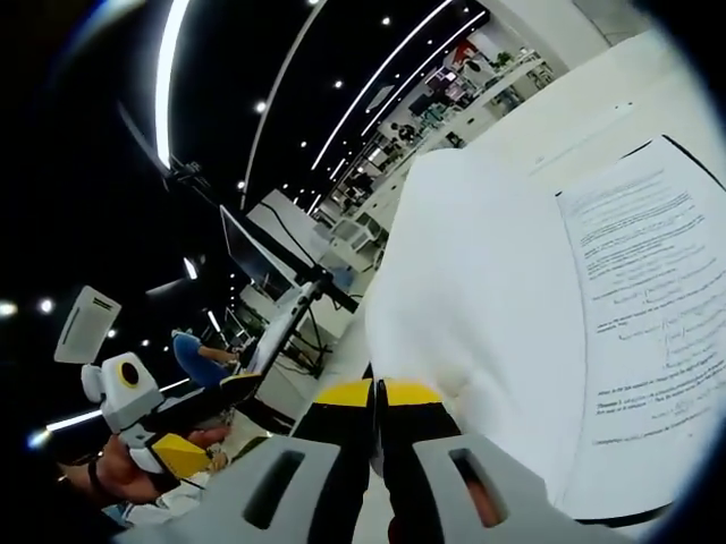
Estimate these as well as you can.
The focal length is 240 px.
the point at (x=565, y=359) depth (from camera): 11.1 centimeters
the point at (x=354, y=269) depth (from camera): 380.0 centimeters
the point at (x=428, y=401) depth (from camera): 8.5 centimeters
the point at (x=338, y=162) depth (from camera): 520.8 centimeters
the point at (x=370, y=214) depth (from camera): 290.1 centimeters
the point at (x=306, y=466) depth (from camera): 4.5 centimeters
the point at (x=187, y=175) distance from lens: 48.7 centimeters
